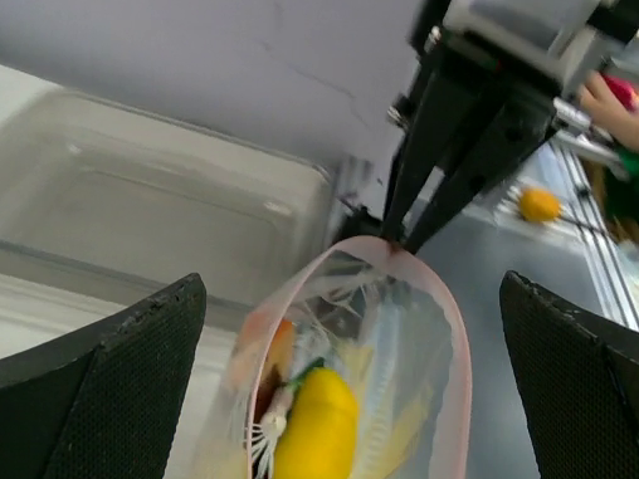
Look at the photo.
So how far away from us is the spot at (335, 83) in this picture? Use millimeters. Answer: 846 millimetres.
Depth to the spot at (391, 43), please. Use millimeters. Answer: 781 millimetres.
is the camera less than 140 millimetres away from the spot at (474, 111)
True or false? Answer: False.
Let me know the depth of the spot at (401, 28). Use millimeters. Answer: 762 millimetres.
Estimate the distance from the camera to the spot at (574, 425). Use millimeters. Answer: 99 millimetres.
